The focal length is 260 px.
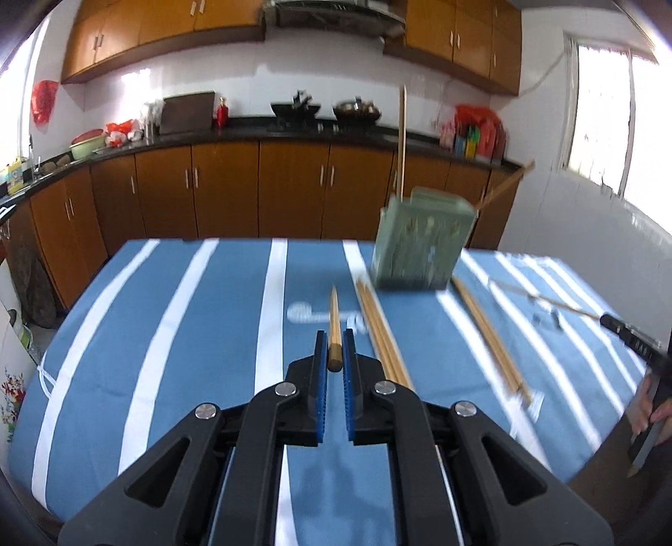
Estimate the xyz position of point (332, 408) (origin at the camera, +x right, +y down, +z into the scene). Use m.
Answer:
(-0.003, 0.127, 0.217)

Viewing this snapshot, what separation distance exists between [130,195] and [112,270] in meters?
1.24

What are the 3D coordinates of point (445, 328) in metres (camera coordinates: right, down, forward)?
(0.151, 0.076, 0.328)

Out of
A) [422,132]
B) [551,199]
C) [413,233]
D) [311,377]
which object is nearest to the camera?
[311,377]

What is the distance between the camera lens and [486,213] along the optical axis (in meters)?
1.72

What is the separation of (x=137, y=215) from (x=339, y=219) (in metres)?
1.27

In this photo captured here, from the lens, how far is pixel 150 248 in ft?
1.31

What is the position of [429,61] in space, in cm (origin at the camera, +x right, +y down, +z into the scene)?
(70.0, -156.0, 134.6)

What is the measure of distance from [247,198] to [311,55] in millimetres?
1173

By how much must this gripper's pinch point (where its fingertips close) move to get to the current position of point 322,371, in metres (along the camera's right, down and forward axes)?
(-0.005, 0.002, -0.040)

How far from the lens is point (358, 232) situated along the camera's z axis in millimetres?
1613

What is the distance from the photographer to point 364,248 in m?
0.49

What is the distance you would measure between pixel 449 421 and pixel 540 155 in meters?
2.20

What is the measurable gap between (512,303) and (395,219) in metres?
0.29

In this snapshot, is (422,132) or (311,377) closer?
(311,377)

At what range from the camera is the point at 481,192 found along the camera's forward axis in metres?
1.60

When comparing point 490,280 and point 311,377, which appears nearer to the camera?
point 311,377

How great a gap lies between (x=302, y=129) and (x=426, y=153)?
757mm

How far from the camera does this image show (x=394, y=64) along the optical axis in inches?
58.17

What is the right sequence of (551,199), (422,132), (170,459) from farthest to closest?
(422,132) > (551,199) > (170,459)

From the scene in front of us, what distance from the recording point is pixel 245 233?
4.792 ft

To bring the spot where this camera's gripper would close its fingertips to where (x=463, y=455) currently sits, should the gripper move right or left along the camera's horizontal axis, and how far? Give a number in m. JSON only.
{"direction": "right", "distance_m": 0.034}

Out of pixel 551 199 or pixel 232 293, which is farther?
pixel 551 199

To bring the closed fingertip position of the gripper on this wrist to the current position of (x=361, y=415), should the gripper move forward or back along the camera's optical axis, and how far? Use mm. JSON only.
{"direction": "back", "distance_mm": 61}

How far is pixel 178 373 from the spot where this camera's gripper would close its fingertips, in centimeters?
19.6

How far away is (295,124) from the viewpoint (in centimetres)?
139.2

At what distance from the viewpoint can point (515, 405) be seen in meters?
0.22
